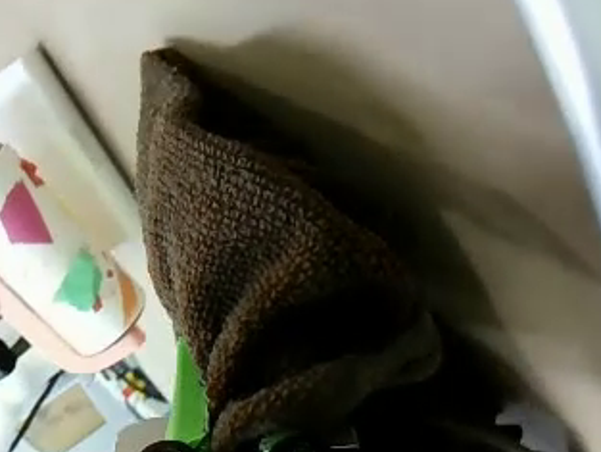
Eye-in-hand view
Query: What's the range from the camera to the surface at (528, 60)? Reply in plain English.
Result: Its depth is about 10.4 cm.
Query: Estimate depth: the surface at (580, 349). Reply in plain English.
Result: About 13.9 cm.
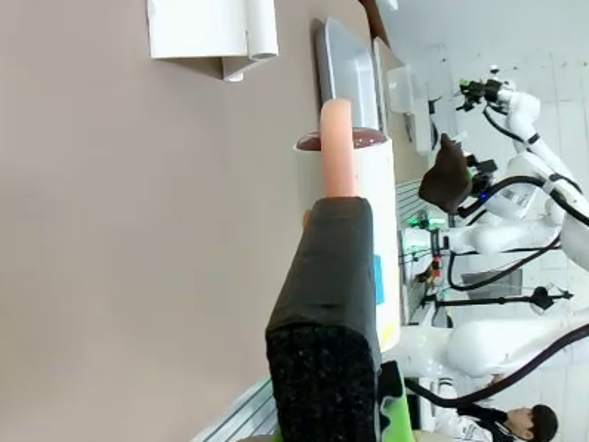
Query: What's the range from the camera to the surface at (469, 31)? Reply in plain English.
Result: Its depth is about 396.9 cm.
Query: Estimate depth: the surface at (520, 127). Reply in plain English.
Result: About 210.1 cm.
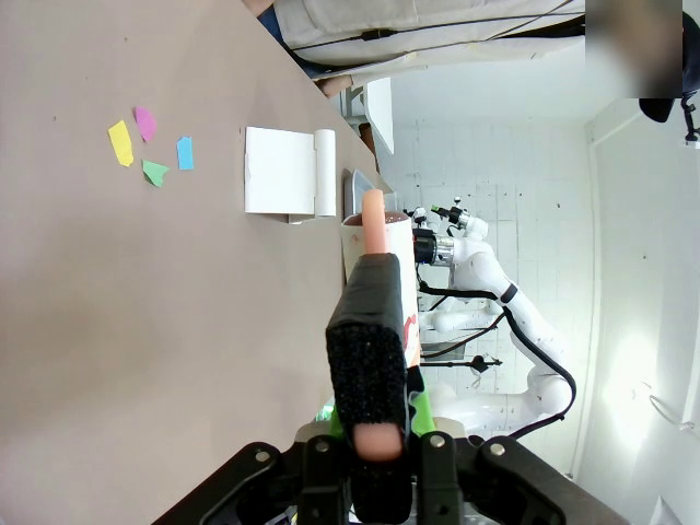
Query: What's the range from the camera to the surface at (557, 63)? Reply in plain English.
Result: Its depth is about 282.3 cm.
Query: Estimate depth: the surface at (68, 405). Reply in plain English.
Result: About 19.9 cm.
